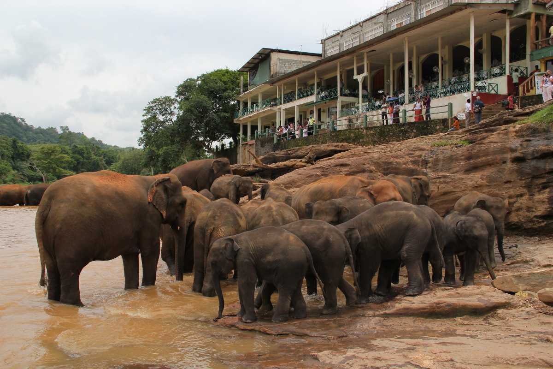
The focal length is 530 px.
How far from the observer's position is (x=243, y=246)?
687 centimetres

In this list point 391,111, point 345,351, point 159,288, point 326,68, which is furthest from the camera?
point 326,68

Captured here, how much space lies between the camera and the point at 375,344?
5.36m

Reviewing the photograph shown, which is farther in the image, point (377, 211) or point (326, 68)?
point (326, 68)

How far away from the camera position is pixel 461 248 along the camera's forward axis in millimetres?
8680

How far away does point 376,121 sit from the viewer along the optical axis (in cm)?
2894

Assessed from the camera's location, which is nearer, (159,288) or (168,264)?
(159,288)

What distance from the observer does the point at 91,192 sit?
26.4 feet

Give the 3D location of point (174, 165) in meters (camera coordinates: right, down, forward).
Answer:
(-9.25, -1.69, 48.38)

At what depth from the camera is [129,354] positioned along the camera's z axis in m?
5.69

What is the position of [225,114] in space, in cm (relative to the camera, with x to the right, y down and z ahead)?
(-495, -677, 5141)

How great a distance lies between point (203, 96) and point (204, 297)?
137 feet

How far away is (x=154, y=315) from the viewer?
7.52m

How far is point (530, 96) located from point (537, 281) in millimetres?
14520

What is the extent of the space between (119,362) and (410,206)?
4.60 metres

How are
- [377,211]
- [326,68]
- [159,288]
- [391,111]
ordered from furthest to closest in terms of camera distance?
[326,68] → [391,111] → [159,288] → [377,211]

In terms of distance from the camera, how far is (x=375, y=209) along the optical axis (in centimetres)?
788

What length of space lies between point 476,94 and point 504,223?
437 inches

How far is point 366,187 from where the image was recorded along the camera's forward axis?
10938 mm

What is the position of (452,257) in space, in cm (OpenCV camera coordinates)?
(287, 119, 871)

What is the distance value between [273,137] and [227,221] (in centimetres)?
2938

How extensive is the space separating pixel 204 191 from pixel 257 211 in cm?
473

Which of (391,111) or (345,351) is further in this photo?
(391,111)
